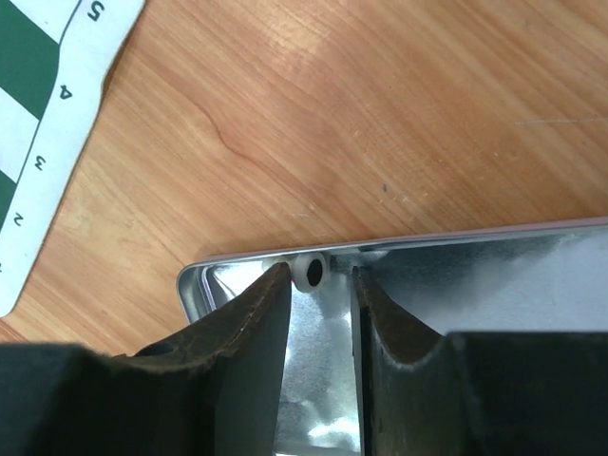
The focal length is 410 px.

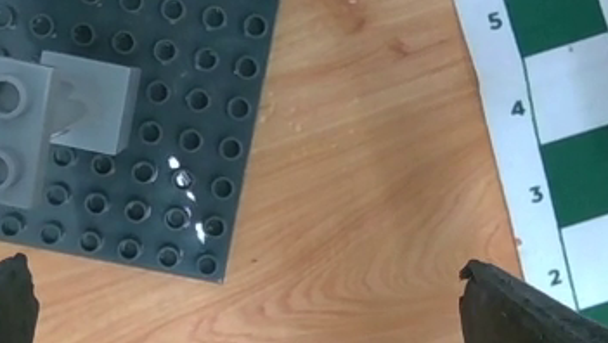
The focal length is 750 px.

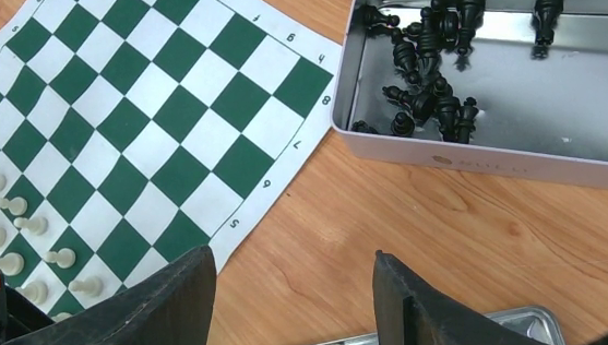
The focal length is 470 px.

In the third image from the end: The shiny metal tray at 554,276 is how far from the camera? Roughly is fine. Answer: 126 mm
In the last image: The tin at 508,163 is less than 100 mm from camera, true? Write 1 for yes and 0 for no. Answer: 0
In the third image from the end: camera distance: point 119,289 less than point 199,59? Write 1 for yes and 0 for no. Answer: 0
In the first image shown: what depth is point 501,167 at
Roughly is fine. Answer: 122 mm
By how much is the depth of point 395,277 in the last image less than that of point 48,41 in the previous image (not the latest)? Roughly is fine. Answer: 175 mm
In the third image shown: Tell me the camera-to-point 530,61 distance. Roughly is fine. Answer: 312 mm
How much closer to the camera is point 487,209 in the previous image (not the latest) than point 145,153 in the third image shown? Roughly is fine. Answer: 61 mm
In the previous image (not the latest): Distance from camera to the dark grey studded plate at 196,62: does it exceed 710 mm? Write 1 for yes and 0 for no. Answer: 0
